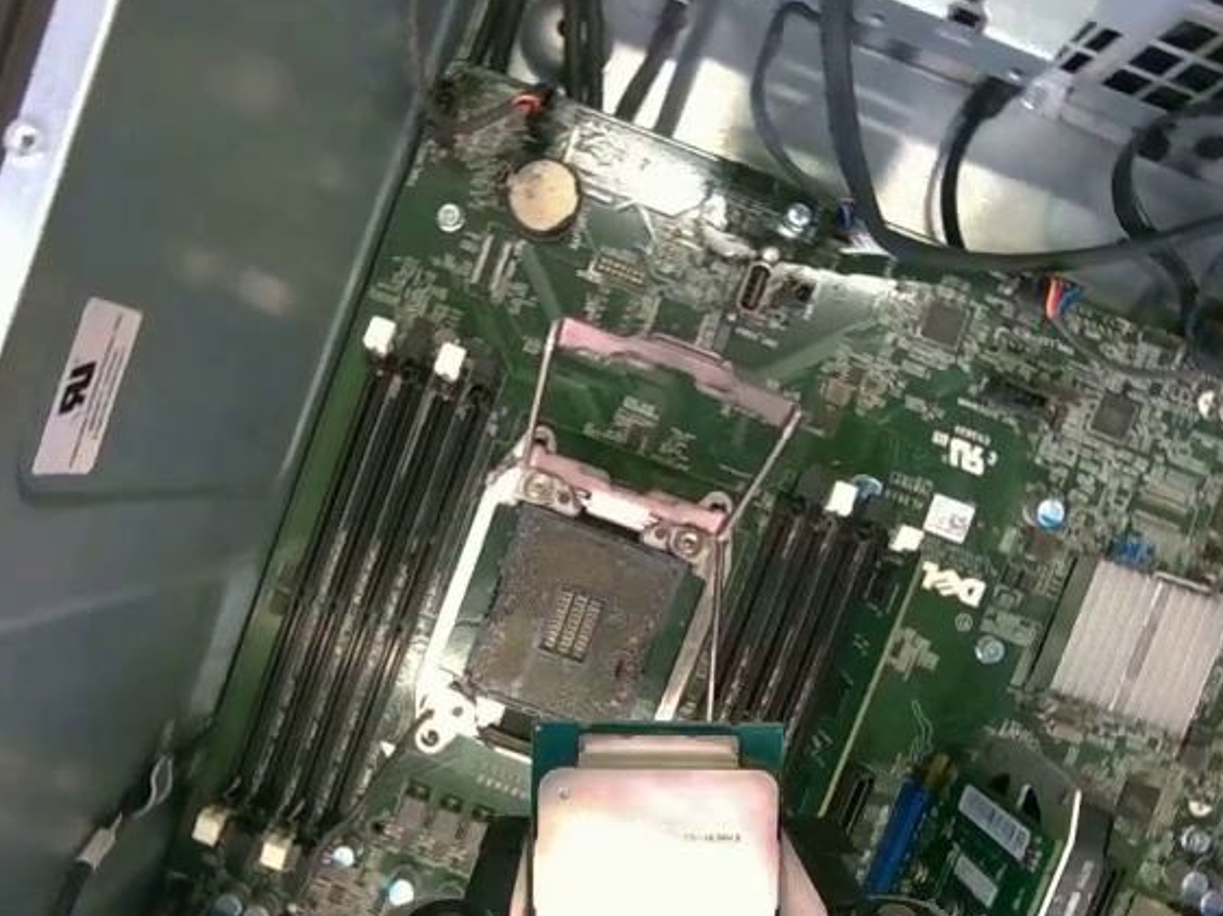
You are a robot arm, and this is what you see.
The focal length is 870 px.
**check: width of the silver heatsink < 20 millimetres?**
nope

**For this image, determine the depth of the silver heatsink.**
248 millimetres

